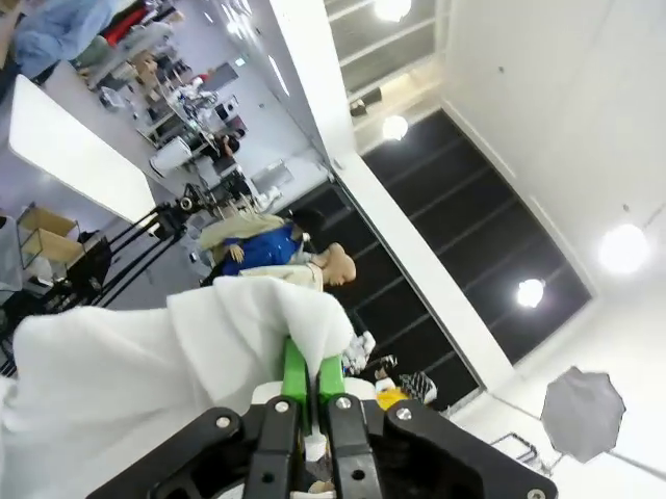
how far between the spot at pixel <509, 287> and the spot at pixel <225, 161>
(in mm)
Best guess: 5196mm.

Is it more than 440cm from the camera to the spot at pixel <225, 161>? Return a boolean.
true

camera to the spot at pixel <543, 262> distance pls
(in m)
That's 5.441m.

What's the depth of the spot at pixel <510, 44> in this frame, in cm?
About 348.0cm.

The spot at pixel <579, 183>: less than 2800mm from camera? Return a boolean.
false

